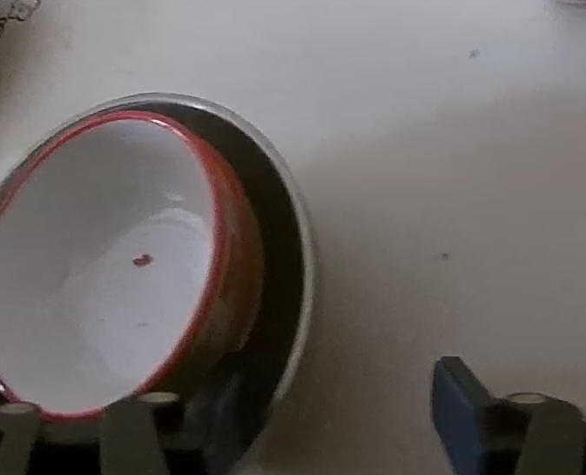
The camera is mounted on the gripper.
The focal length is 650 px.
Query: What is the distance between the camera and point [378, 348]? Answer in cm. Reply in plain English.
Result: Point [378, 348] sits about 19.1 cm away.
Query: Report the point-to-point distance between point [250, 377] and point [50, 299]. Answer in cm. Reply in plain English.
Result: I'd say 7.1 cm.
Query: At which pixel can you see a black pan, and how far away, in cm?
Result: [286, 257], 14.2 cm
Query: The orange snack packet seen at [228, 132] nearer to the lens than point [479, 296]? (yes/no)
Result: I can't spot any orange snack packet.
